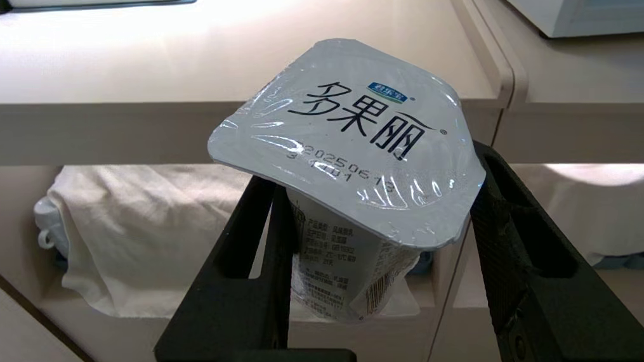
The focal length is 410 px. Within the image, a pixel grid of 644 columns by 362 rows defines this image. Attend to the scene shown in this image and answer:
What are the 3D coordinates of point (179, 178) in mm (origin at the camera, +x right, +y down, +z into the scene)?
(-281, -5, 834)

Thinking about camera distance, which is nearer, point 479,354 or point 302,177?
point 302,177

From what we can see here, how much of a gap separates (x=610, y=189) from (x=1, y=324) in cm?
121.6

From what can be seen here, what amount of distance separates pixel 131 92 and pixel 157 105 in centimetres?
4.3

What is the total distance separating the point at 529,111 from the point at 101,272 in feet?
2.762

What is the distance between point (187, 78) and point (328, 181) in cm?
46.7

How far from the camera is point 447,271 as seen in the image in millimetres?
724

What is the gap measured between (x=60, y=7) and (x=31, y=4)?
43 millimetres

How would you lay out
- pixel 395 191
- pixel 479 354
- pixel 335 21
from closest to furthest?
pixel 395 191, pixel 335 21, pixel 479 354

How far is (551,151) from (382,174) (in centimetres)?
49.2

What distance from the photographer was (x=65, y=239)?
0.837 meters

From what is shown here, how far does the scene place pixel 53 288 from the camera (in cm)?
88.4

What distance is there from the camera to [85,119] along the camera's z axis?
19.65 inches

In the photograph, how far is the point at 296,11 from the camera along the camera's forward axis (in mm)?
648

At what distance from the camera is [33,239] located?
84.5 cm

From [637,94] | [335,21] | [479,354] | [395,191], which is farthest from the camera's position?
[479,354]

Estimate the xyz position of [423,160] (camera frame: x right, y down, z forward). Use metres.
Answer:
(0.024, -0.005, 0.097)

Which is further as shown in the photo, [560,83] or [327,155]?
[560,83]

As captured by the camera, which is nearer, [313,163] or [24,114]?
[313,163]

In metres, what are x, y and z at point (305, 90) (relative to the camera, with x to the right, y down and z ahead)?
(-0.004, -0.024, 0.111)

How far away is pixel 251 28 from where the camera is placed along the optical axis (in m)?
0.607

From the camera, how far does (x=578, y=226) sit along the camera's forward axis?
74.2 centimetres

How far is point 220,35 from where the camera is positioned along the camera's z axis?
0.597 meters
